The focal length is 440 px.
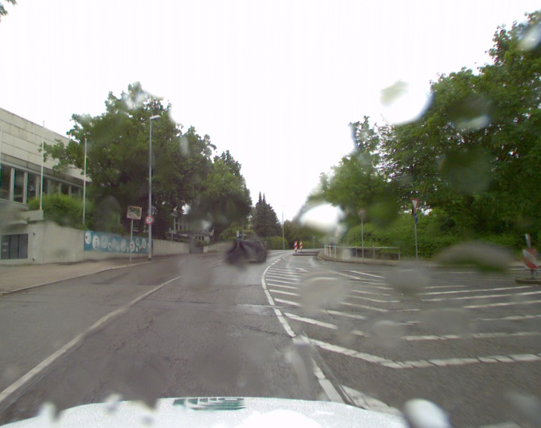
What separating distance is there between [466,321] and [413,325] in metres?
1.09

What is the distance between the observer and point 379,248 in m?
31.5

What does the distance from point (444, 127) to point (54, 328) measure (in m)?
24.3

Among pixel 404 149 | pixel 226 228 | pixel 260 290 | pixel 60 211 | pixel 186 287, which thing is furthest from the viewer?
pixel 226 228

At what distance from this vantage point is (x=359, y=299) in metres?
10.5

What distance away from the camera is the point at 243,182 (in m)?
64.7

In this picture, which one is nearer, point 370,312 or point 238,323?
point 238,323

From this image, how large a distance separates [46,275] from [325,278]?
443 inches

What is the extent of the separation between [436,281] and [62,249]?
2182 cm

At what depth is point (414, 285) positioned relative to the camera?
44.9 ft

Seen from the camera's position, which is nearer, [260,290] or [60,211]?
[260,290]

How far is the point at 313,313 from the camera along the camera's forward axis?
863cm

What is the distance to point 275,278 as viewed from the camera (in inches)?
635

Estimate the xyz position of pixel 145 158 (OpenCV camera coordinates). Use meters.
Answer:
(-10.74, -4.63, 35.64)

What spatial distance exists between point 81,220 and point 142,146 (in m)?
7.50

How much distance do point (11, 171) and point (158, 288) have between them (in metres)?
29.0

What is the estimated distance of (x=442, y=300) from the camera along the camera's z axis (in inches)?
415

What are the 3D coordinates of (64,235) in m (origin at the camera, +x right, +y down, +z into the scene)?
(-13.49, 1.37, 26.52)

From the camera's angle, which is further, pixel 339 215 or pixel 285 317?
pixel 339 215

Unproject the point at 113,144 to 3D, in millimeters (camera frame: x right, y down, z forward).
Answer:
(-12243, -5270, 32233)

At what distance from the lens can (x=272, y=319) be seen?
7762mm

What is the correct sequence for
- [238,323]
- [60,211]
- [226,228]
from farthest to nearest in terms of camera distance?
[226,228] → [60,211] → [238,323]

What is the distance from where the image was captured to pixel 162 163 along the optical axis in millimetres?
33314
